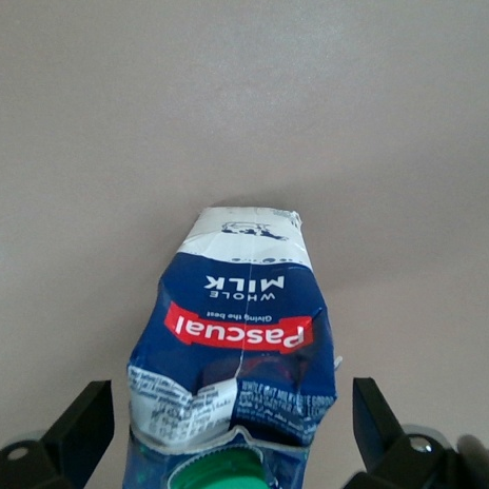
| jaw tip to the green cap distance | 4 cm |
